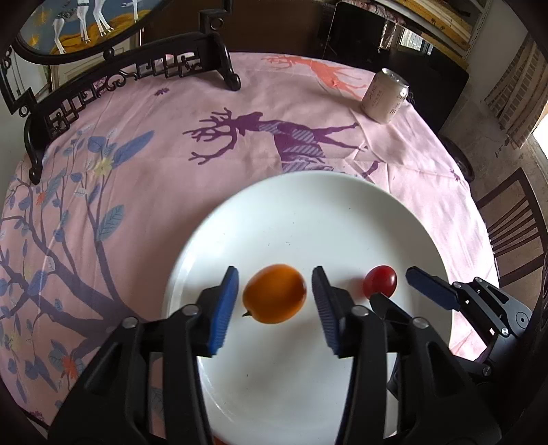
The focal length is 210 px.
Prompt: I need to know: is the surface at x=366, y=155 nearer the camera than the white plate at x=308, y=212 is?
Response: nope

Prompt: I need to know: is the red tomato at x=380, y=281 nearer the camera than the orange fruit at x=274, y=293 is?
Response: nope

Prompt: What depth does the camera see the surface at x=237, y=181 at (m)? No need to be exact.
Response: roughly 0.20 metres

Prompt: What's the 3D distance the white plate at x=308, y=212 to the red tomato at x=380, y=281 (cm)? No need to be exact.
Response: roughly 9 centimetres

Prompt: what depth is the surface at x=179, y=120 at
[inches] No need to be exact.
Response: roughly 9 inches

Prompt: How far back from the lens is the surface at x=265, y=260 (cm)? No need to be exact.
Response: roughly 17 centimetres

